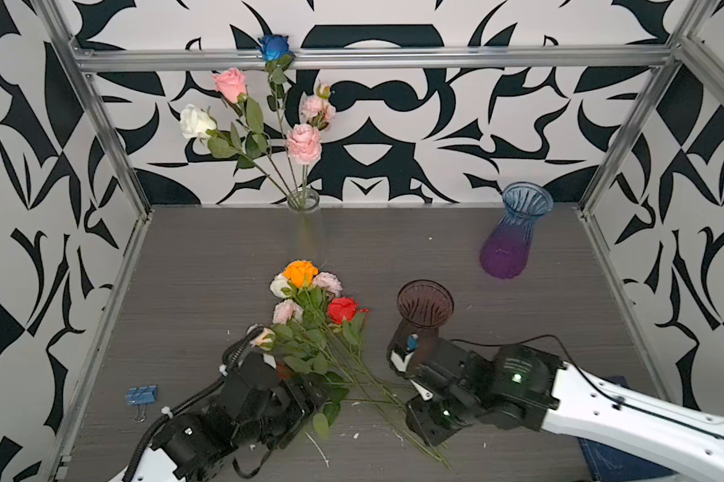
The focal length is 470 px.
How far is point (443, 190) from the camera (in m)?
1.27
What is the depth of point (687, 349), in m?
0.92
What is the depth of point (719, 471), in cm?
41.7
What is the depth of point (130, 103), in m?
1.05
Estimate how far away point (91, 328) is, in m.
1.04
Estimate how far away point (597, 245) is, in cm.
122.3
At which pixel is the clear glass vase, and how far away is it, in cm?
(302, 199), 99.9 cm
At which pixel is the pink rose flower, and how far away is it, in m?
(233, 83), 0.842 m
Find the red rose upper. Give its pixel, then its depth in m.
(342, 310), 0.978 m
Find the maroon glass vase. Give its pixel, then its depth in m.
(423, 305), 0.838 m
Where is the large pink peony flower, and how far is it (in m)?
(303, 141), 0.881 m
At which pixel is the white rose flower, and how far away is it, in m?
(196, 122), 0.766 m
